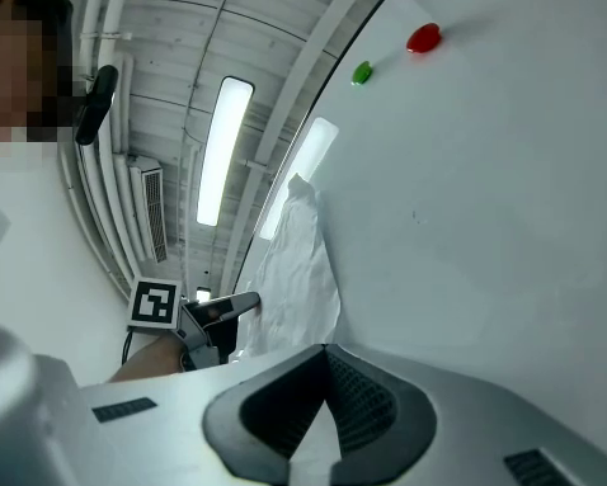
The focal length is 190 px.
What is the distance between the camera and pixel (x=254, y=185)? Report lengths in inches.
Around 63.5 inches.

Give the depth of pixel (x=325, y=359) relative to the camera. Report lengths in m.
Around 0.095 meters.

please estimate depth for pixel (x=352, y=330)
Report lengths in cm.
Around 10.7 centimeters.

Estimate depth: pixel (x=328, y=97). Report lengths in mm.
Around 271 millimeters.

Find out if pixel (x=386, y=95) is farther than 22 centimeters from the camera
No.

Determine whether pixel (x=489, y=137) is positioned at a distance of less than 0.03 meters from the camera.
No.

